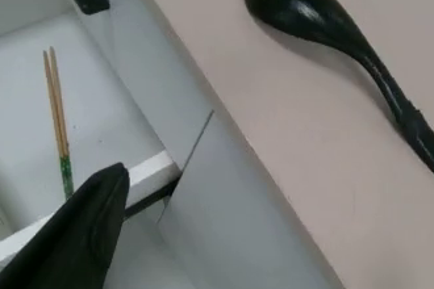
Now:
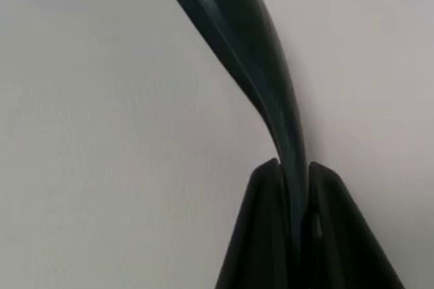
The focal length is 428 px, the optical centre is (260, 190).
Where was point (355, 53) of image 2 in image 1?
[403, 25]
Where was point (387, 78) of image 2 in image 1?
[415, 41]
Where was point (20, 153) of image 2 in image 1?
[248, 20]
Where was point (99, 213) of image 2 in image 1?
[282, 58]
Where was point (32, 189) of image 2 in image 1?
[253, 38]
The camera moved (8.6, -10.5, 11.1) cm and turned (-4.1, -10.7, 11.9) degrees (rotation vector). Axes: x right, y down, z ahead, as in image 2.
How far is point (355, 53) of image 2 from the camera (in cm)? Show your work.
Same point in image 1: (403, 25)
Lens distortion: small
Corrected for the turn = (403, 25) rotated by (4.1, 10.7, -11.9) degrees = (459, -64)
Parallax in y = -64 - 53 = -117 px
Pixels from centre = -64 - 190 = -254 px
Depth = (focal length * move down - pixels from centre * move ahead) / parallax = (428 * (-10.5) - (-254) * 11.1) / (-117) = (-4494 - (-2819.4)) / (-117) = -1674.6 / (-117) = 14.3 cm
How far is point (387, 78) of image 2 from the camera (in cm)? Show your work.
Same point in image 1: (415, 41)
Lens distortion: small
Corrected for the turn = (415, 41) rotated by (4.1, 10.7, -11.9) degrees = (476, -50)
Parallax in y = -50 - 78 = -128 px
Pixels from centre = -50 - 190 = -240 px
Depth = (focal length * move down - pixels from centre * move ahead) / parallax = (428 * (-10.5) - (-240) * 11.1) / (-128) = (-4494 - (-2664)) / (-128) = -1830 / (-128) = 14.3 cm
